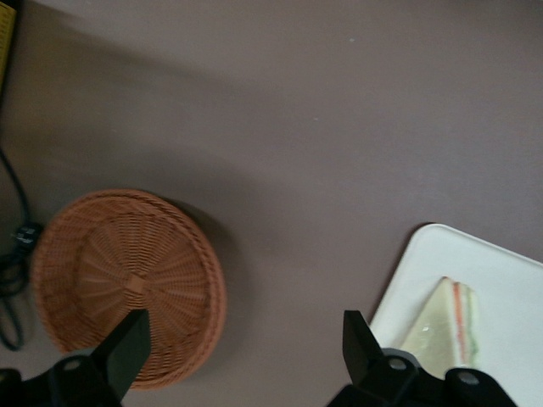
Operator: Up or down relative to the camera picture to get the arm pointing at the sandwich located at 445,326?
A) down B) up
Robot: A) down
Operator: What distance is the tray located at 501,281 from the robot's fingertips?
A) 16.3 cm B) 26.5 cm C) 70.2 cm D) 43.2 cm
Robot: D) 43.2 cm
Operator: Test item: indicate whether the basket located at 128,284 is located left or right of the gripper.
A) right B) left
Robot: B) left
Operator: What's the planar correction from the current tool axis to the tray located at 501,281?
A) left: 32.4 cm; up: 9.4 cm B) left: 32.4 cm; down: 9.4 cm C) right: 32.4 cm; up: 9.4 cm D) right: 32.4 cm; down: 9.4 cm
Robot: D) right: 32.4 cm; down: 9.4 cm
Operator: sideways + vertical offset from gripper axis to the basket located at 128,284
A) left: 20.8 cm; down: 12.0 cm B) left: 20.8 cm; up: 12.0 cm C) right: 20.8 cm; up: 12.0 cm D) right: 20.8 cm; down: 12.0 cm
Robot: A) left: 20.8 cm; down: 12.0 cm
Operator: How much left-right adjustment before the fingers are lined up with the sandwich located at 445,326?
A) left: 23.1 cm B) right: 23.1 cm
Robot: B) right: 23.1 cm
